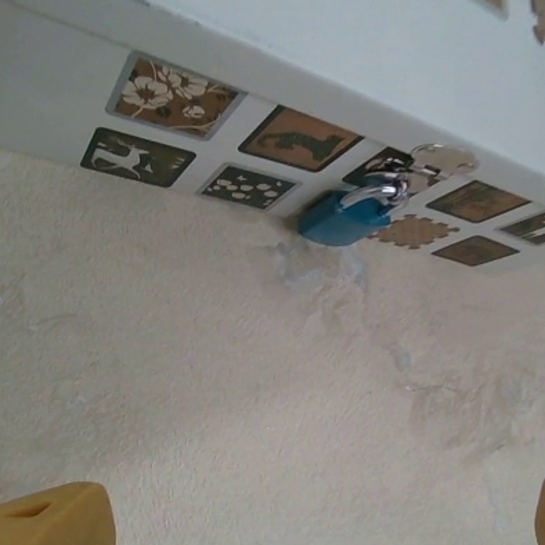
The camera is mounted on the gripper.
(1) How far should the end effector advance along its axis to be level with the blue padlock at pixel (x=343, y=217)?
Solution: The blue padlock at pixel (x=343, y=217): 11.0 centimeters.
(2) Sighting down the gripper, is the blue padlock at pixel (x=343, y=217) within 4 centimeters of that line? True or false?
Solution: True.
